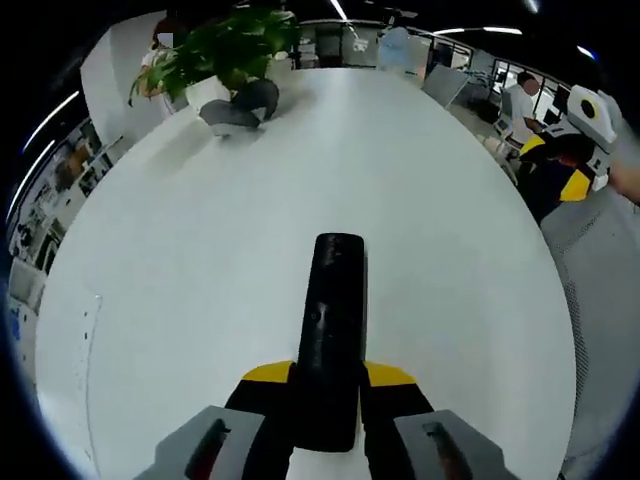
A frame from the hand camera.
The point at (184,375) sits 4.5 in from the camera.
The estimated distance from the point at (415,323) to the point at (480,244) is 4.5 in.
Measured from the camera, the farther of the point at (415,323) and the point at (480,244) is the point at (480,244).
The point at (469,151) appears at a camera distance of 11.2 in.
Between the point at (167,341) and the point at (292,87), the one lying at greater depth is the point at (292,87).
